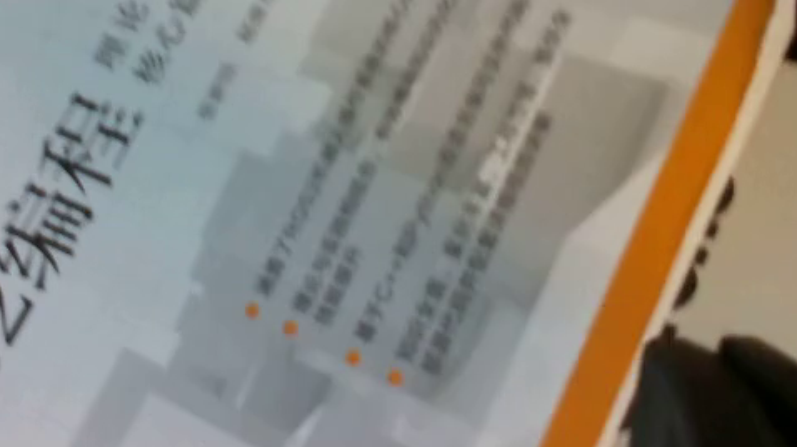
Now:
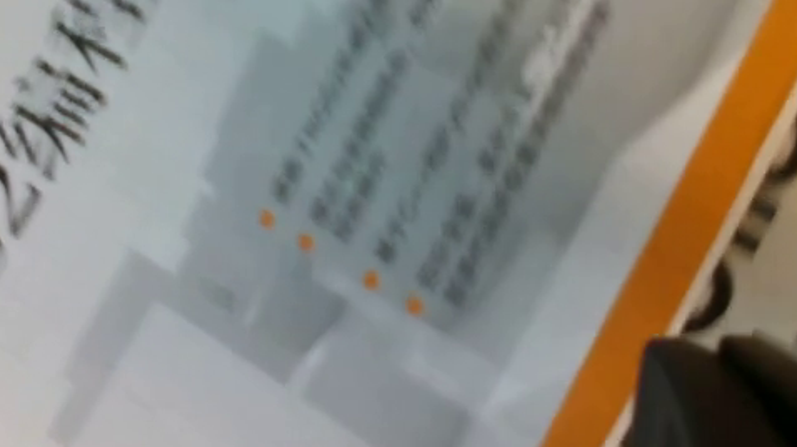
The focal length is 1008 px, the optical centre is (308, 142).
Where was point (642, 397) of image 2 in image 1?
on the gripper
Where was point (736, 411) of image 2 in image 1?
on the gripper
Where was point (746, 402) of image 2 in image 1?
on the gripper
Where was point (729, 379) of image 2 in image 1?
on the gripper
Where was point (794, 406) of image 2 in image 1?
on the gripper
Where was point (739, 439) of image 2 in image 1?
on the gripper
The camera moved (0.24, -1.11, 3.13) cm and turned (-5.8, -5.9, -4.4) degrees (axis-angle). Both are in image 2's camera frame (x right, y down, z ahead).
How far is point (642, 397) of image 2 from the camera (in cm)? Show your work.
In image 1: it moves with the camera, so can't triangulate
Depth ≈ 11.6 cm
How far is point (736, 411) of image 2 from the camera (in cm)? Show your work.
In image 1: it moves with the camera, so can't triangulate
Depth ≈ 9.5 cm
